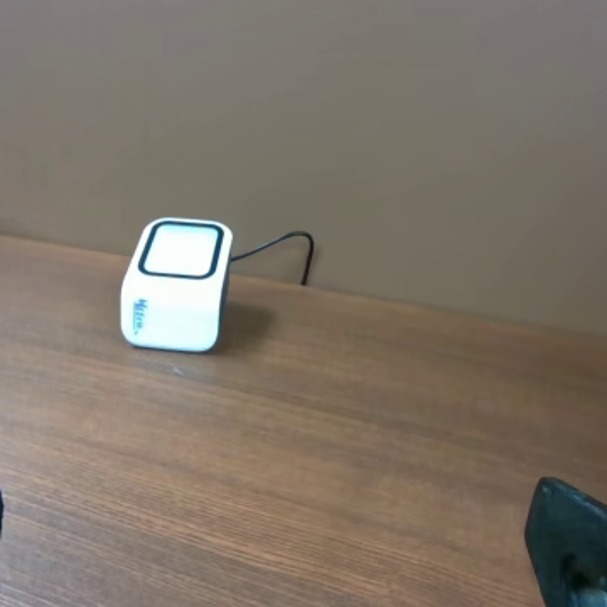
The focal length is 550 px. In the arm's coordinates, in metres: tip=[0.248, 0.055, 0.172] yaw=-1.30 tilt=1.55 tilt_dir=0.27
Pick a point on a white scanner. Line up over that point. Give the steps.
White scanner: pixel (174, 289)
Going straight down, the gripper lands: below the picture
Offset right in the picture: about -0.073 m
Offset up in the picture: about 0.368 m
Picture right, in the arm's axes = (cos(yaw), sin(yaw)) = (cos(-1.30), sin(-1.30)) = (0.267, -0.964)
Picture up, in the arm's axes = (-sin(yaw), cos(yaw)) = (0.964, 0.267)
Move = offset right * picture right + offset up * picture up = -0.073 * (0.267, -0.964) + 0.368 * (0.964, 0.267) = (0.335, 0.169) m
Target = tip + move = (0.248, 0.055) + (0.335, 0.169) = (0.583, 0.224) m
Length of the move = sqrt(0.335^2 + 0.169^2) = 0.375 m
Already lined up (within 0.02 m)? 0.375 >= 0.02, so no
